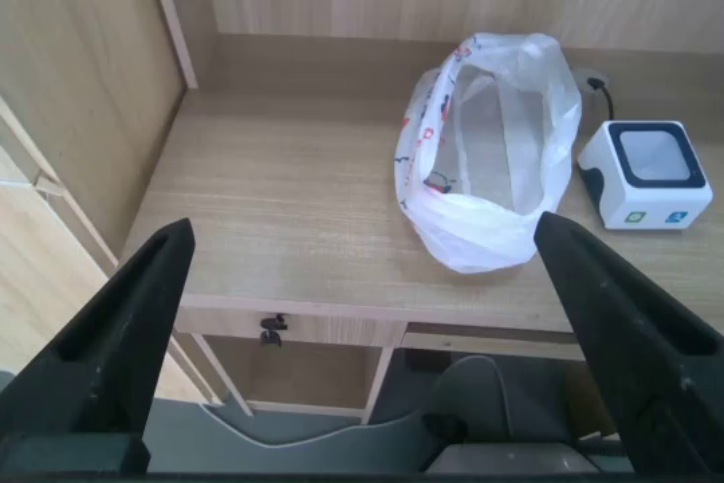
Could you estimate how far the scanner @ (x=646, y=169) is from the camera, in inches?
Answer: roughly 18.9 in
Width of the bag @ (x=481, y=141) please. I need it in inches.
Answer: roughly 7.6 in
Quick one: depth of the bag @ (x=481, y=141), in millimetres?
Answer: roughly 580 mm
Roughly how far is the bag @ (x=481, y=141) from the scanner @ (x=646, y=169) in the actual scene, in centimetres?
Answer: roughly 18.3 cm
